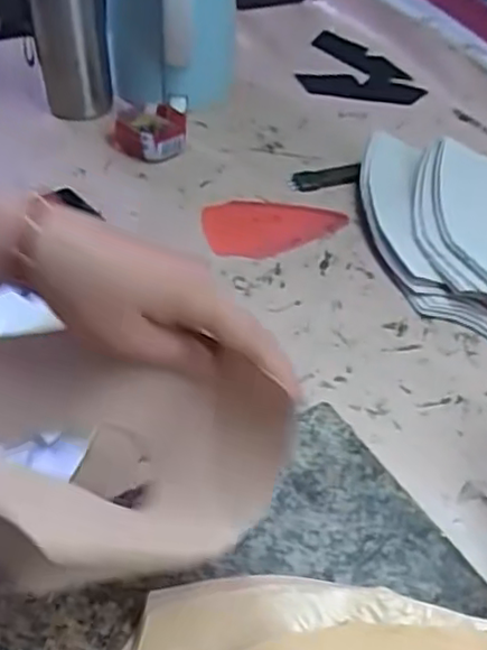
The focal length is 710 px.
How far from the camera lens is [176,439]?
15.15 inches

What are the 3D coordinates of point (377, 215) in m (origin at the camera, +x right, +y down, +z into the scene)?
(0.130, -0.104, 0.697)

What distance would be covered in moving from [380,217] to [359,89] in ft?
1.193

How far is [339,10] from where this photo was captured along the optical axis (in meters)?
1.161

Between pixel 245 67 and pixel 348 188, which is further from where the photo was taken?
pixel 245 67

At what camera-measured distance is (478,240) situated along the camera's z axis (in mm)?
679

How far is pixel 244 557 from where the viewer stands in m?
0.418

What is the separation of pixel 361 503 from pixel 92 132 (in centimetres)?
60.1

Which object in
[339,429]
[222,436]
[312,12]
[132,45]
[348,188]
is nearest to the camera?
[222,436]

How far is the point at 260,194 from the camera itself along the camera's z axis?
2.534 feet

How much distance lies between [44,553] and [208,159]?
608 millimetres

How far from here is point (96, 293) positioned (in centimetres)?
35.4

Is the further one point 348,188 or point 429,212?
point 348,188

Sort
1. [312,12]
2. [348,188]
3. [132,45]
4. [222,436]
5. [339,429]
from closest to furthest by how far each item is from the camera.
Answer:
[222,436], [339,429], [348,188], [132,45], [312,12]

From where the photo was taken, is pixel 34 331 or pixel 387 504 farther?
pixel 387 504

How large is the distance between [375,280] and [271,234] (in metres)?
0.120

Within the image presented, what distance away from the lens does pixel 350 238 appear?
71.2cm

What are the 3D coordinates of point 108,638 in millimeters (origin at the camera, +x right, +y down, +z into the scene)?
(-76, 174, 380)

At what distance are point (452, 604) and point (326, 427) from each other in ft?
0.494

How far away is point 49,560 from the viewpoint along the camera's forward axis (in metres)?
0.300

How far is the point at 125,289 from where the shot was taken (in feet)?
1.166

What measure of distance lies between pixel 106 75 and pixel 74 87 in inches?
3.62

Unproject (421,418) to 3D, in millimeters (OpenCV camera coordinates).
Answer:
(138, 73, 539)
